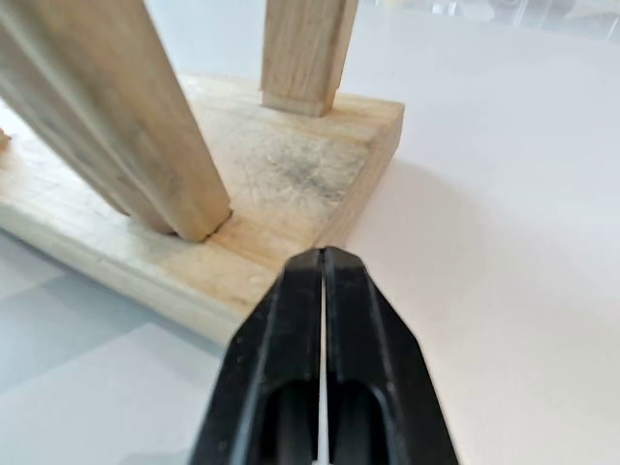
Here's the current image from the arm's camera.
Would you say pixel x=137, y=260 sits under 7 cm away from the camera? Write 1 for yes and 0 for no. 0
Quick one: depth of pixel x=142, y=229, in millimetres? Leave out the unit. 114
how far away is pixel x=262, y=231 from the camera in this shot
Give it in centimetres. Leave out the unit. 11
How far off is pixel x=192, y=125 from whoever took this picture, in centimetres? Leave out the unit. 8
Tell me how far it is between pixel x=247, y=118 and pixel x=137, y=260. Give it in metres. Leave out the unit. 0.10
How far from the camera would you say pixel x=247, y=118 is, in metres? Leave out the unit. 0.17
